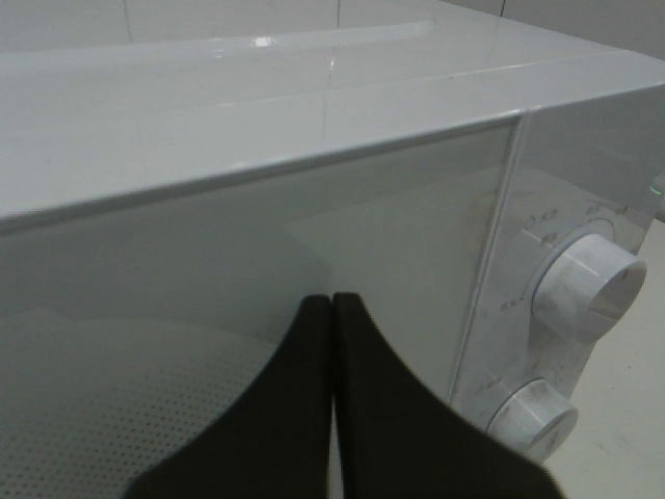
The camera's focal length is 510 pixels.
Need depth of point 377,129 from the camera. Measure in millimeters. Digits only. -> 114
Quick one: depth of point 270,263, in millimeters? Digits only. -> 108
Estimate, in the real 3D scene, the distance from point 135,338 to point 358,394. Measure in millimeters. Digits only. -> 46
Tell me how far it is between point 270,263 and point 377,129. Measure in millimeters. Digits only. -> 38
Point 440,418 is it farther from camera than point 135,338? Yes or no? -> No
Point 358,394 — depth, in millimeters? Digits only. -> 78
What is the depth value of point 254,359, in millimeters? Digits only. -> 117
